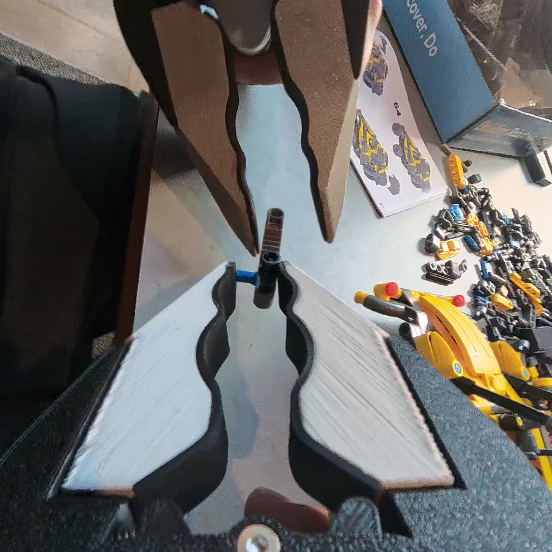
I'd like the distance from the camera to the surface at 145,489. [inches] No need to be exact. 2 in
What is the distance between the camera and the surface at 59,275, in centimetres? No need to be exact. 24 cm
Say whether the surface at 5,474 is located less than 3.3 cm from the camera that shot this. no
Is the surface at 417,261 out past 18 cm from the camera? yes
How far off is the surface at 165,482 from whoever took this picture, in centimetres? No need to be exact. 6 cm
